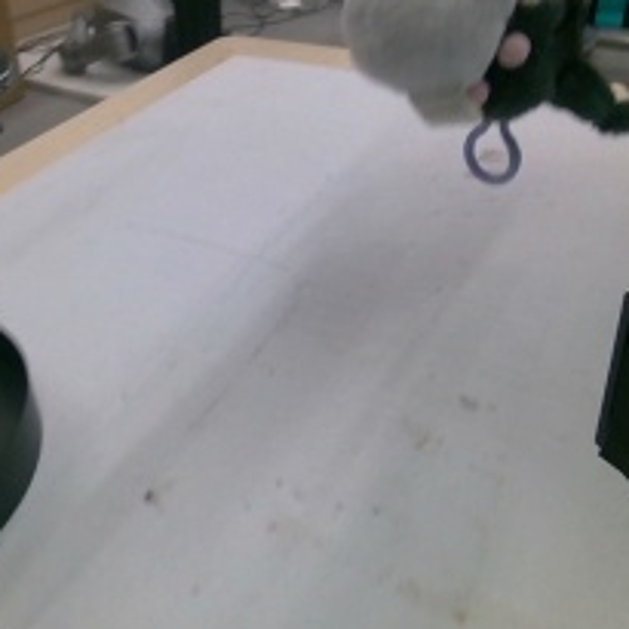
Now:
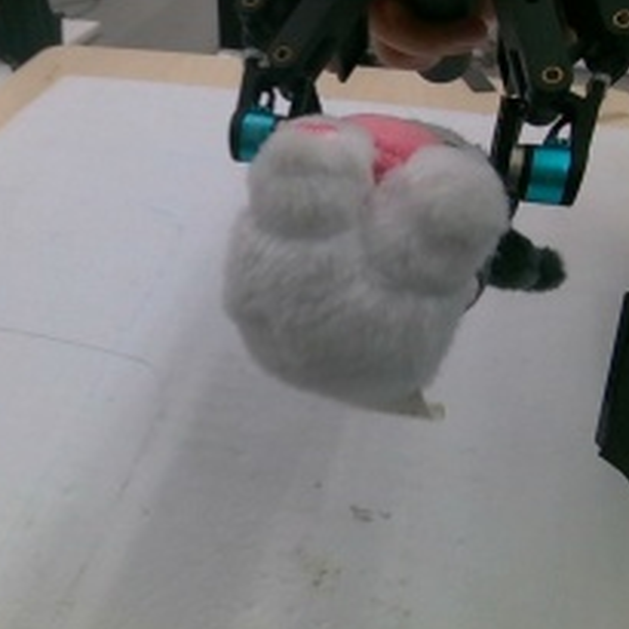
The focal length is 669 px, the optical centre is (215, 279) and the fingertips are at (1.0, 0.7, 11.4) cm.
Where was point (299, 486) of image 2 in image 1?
[413, 374]
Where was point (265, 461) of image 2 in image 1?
[384, 352]
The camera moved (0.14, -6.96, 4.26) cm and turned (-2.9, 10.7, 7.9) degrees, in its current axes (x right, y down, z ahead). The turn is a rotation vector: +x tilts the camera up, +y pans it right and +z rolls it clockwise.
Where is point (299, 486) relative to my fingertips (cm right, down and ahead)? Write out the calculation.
Match in image 1: (413, 374)
Lens distortion: small
With the camera's turn undone = (413, 374) rotated by (2.9, -10.7, -7.9) degrees = (291, 318)
Disparity in y = 318 - 486 = -168 px
Pixels from centre = 318 - 279 = 39 px
Depth = (focal length * move down - pixels from centre * move ahead) / disparity = (669 * (-6.96) - 39 * 4.26) / (-168) = (-4656.24 - 166.14) / (-168) = -4822.38 / (-168) = 28.7 cm
Right of the camera = (x - centre x) * depth / focal length = (299 - 215) * 28.7 / 669 = 3.6 cm
Down from the camera = (y - centre y) * depth / focal length = (486 - 279) * 28.7 / 669 = 8.9 cm
From the fingertips = (right, down, depth) - fingertips = (3.6, 8.9, 28.7) - (1.0, 0.7, 11.4) = (2.6, 8.2, 17.3) cm
Between the fingers? no
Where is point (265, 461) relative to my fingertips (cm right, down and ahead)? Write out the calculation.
Match in image 1: (384, 352)
Lens distortion: small
With the camera's turn undone = (384, 352) rotated by (2.9, -10.7, -7.9) degrees = (261, 302)
Disparity in y = 302 - 461 = -159 px
Pixels from centre = 302 - 279 = 23 px
Depth = (focal length * move down - pixels from centre * move ahead) / disparity = (669 * (-6.96) - 23 * 4.26) / (-159) = (-4656.24 - 97.98) / (-159) = -4754.22 / (-159) = 29.9 cm
Right of the camera = (x - centre x) * depth / focal length = (265 - 215) * 29.9 / 669 = 2.2 cm
Down from the camera = (y - centre y) * depth / focal length = (461 - 279) * 29.9 / 669 = 8.1 cm
From the fingertips = (right, down, depth) - fingertips = (2.2, 8.1, 29.9) - (1.0, 0.7, 11.4) = (1.2, 7.4, 18.5) cm
Between the fingers? no
